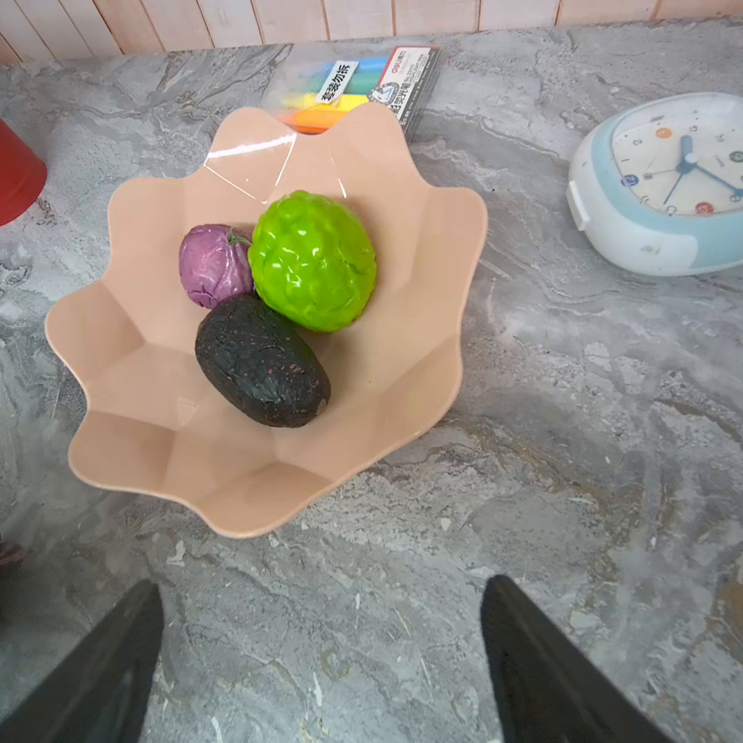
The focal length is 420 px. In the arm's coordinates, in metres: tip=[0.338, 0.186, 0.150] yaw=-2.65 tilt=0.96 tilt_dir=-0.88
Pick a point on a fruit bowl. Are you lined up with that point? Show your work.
Fruit bowl: pixel (166, 442)
Where the gripper would land if it went straight down: (384, 592)
Offset right in the picture ≈ -0.114 m
Offset up in the picture ≈ 0.073 m
Picture right, in the arm's axes = (cos(yaw), sin(yaw)) = (cos(-2.65), sin(-2.65)) = (-0.882, -0.472)
Picture up, in the arm's axes = (-sin(yaw), cos(yaw)) = (0.472, -0.882)
Move = offset right · picture right + offset up · picture up = -0.114 · (-0.882, -0.472) + 0.073 · (0.472, -0.882) = (0.135, -0.011) m
New position = tip + move = (0.338, 0.186) + (0.135, -0.011) = (0.473, 0.175) m
Length of the move = √(0.135² + (-0.011)²) = 0.135 m
Lined up (within 0.02 m)? 0.135 ≥ 0.02, so no
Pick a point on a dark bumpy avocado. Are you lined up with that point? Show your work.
Dark bumpy avocado: pixel (260, 364)
Where the gripper would land if it went straight down: (384, 592)
Offset right in the picture ≈ -0.049 m
Offset up in the picture ≈ 0.099 m
Picture right, in the arm's axes = (cos(yaw), sin(yaw)) = (cos(-2.65), sin(-2.65)) = (-0.882, -0.472)
Picture up, in the arm's axes = (-sin(yaw), cos(yaw)) = (0.472, -0.882)
Move = offset right · picture right + offset up · picture up = -0.049 · (-0.882, -0.472) + 0.099 · (0.472, -0.882) = (0.090, -0.064) m
New position = tip + move = (0.338, 0.186) + (0.090, -0.064) = (0.428, 0.122) m
Length of the move = √(0.090² + (-0.064)²) = 0.110 m
Lined up (within 0.02 m)? 0.110 ≥ 0.02, so no
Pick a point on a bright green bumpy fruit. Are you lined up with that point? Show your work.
Bright green bumpy fruit: pixel (310, 256)
Where the gripper would land if it went straight down: (384, 592)
Offset right in the picture ≈ -0.018 m
Offset up in the picture ≈ 0.147 m
Picture right, in the arm's axes = (cos(yaw), sin(yaw)) = (cos(-2.65), sin(-2.65)) = (-0.882, -0.472)
Picture up, in the arm's axes = (-sin(yaw), cos(yaw)) = (0.472, -0.882)
Move = offset right · picture right + offset up · picture up = -0.018 · (-0.882, -0.472) + 0.147 · (0.472, -0.882) = (0.085, -0.121) m
New position = tip + move = (0.338, 0.186) + (0.085, -0.121) = (0.423, 0.065) m
Length of the move = √(0.085² + (-0.121)²) = 0.148 m
Lined up (within 0.02 m)? 0.148 ≥ 0.02, so no
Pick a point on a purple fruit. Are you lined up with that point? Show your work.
Purple fruit: pixel (215, 269)
Where the gripper would land if it went straight down: (384, 592)
Offset right in the picture ≈ -0.081 m
Offset up in the picture ≈ 0.162 m
Picture right, in the arm's axes = (cos(yaw), sin(yaw)) = (cos(-2.65), sin(-2.65)) = (-0.882, -0.472)
Picture up, in the arm's axes = (-sin(yaw), cos(yaw)) = (0.472, -0.882)
Move = offset right · picture right + offset up · picture up = -0.081 · (-0.882, -0.472) + 0.162 · (0.472, -0.882) = (0.148, -0.105) m
New position = tip + move = (0.338, 0.186) + (0.148, -0.105) = (0.486, 0.081) m
Length of the move = √(0.148² + (-0.105)²) = 0.181 m
Lined up (within 0.02 m)? 0.181 ≥ 0.02, so no
